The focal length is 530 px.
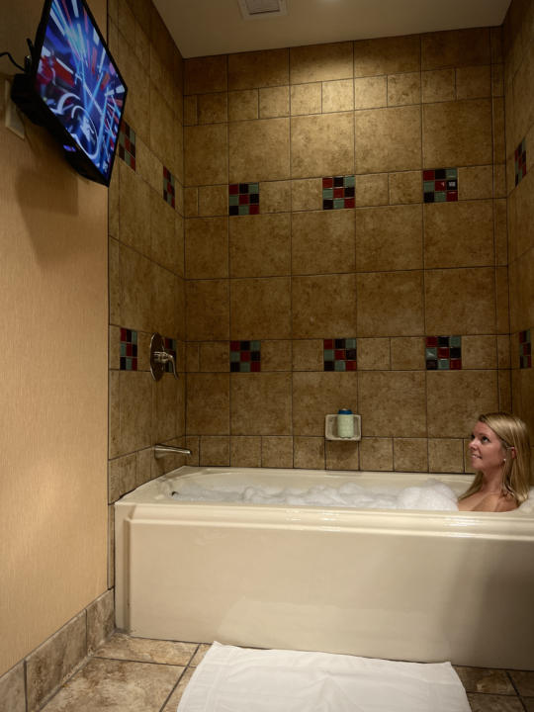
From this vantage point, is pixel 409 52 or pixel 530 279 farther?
pixel 409 52

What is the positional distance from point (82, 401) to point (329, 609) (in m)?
1.19

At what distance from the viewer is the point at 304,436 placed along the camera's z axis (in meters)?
2.98

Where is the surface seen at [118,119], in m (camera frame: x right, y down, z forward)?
(-0.56, -0.89, 1.97)

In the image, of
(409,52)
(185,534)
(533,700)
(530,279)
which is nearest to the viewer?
(533,700)

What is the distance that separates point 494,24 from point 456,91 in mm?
404

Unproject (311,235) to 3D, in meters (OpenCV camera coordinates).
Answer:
(0.25, -0.69, 3.01)

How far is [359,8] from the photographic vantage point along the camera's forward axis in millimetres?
2730

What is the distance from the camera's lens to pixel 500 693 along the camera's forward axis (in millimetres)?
1711

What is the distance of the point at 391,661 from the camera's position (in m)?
1.90

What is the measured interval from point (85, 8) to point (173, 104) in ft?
4.58

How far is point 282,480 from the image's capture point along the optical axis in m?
2.87

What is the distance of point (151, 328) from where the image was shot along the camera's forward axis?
8.49 ft

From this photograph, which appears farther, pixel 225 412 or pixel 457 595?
pixel 225 412

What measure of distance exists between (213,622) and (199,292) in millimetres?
1796

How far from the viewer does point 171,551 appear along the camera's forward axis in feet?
6.79

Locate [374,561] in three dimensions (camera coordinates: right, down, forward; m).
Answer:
(0.40, 0.76, 1.94)

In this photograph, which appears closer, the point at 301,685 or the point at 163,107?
the point at 301,685

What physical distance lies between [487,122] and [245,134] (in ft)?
4.43

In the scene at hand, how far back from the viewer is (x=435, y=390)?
287 cm

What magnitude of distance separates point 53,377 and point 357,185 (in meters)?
2.01

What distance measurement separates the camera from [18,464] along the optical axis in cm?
158

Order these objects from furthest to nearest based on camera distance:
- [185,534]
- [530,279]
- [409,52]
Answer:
1. [409,52]
2. [530,279]
3. [185,534]
